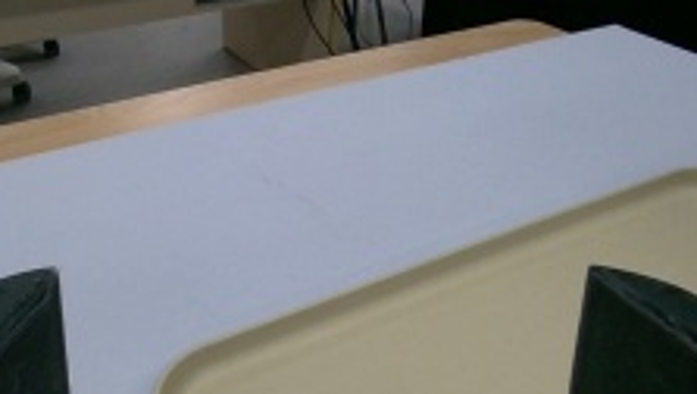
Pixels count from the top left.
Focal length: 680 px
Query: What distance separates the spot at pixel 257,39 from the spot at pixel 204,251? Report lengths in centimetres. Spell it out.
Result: One hundred sixty-four centimetres.
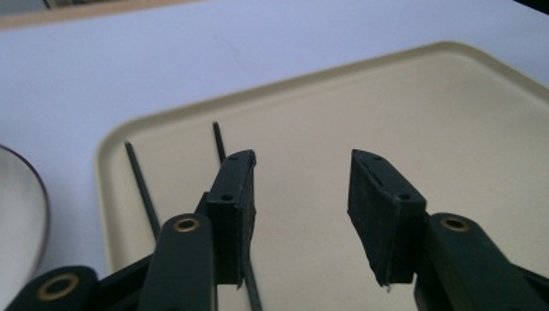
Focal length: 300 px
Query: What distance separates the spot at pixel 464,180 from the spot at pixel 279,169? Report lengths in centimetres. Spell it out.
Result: Thirteen centimetres.
